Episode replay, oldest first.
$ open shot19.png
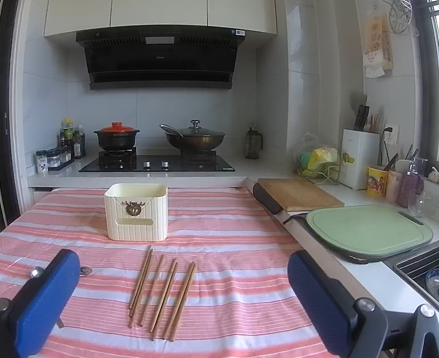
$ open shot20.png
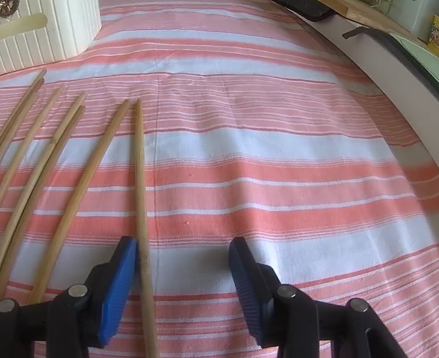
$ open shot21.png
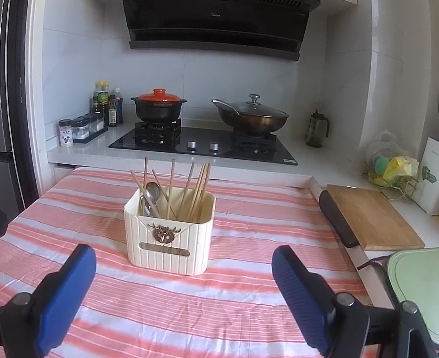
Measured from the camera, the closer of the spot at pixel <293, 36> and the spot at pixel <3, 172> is the spot at pixel <3, 172>.
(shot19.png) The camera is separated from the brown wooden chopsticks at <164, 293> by 43.8 cm.
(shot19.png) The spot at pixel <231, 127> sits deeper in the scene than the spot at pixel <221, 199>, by 66.9 cm.
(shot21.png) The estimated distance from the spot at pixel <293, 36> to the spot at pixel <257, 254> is 104.8 cm.
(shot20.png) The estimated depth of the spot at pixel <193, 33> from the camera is 28.1 cm.
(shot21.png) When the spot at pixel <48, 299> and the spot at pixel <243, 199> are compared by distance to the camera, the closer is the spot at pixel <48, 299>.
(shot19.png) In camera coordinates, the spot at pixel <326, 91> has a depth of 113.8 cm.
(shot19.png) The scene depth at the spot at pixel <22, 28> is 70.6 cm.
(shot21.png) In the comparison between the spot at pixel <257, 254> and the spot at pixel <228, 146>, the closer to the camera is the spot at pixel <257, 254>.
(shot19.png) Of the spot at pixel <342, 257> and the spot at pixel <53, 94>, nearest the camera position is the spot at pixel <342, 257>.
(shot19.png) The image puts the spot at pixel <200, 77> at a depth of 144.2 cm.
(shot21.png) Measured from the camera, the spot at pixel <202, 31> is 108.4 cm away.
